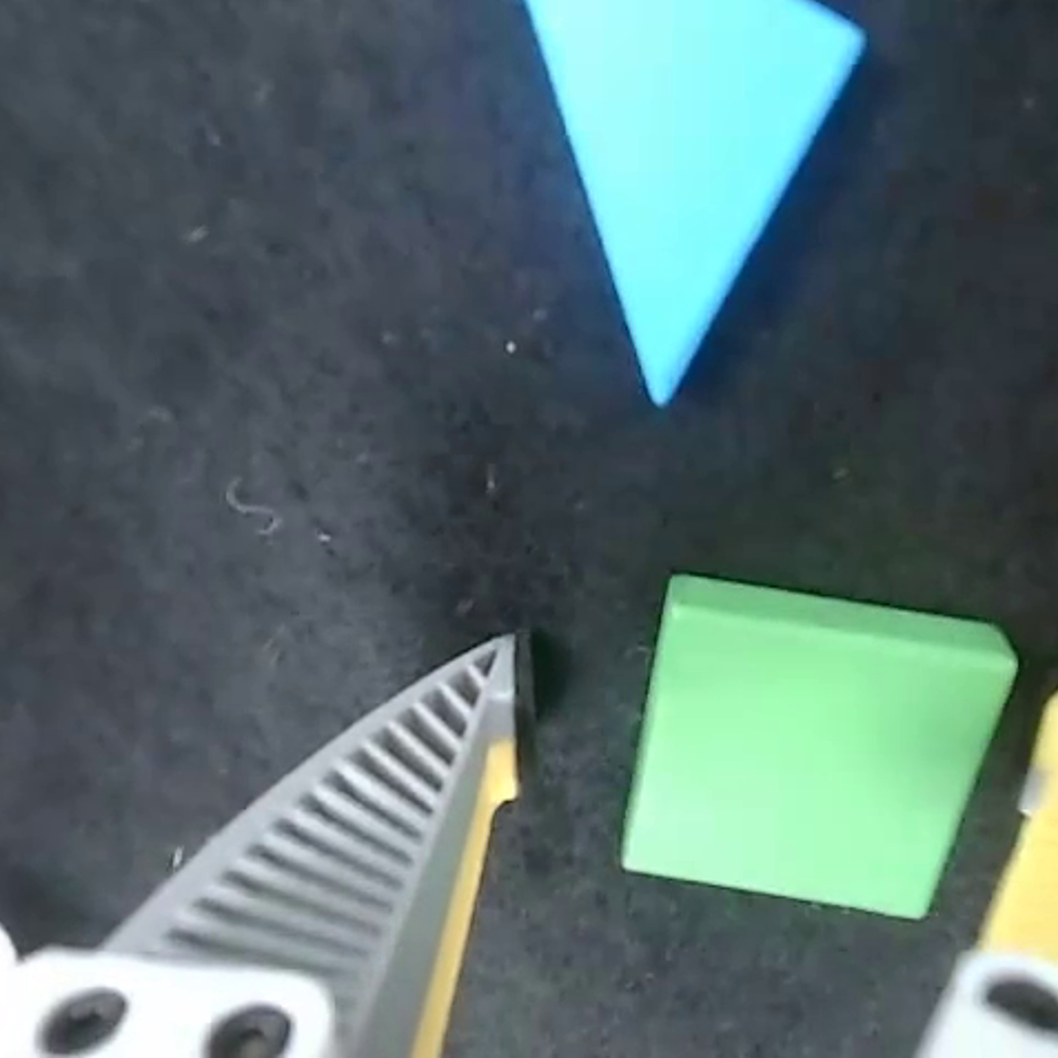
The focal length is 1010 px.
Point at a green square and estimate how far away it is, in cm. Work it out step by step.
Pixel: (812, 744)
Opposite edges: (644, 718), (976, 776)
Apparent size = √((976 − 644)² + (776 − 718)²) = 337 px
Actual size ≈ 3.4 cm
Distance from the camera = focal length × actual size / apparent size = 1010 × 3.4 / 337 = 10.2 cm
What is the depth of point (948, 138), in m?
0.09
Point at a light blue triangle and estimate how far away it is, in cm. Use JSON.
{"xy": [690, 127], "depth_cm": 8.2}
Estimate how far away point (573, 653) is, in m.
0.11
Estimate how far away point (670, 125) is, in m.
0.08
